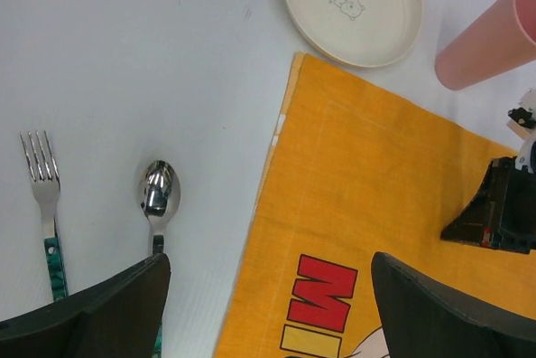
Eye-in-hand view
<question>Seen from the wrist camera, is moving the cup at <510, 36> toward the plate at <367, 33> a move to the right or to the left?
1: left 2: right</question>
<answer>1</answer>
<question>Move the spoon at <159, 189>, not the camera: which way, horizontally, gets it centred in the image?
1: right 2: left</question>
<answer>1</answer>
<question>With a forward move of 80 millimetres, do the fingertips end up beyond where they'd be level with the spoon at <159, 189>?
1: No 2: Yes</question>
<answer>1</answer>
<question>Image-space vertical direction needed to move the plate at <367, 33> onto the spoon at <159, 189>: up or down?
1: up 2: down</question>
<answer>2</answer>
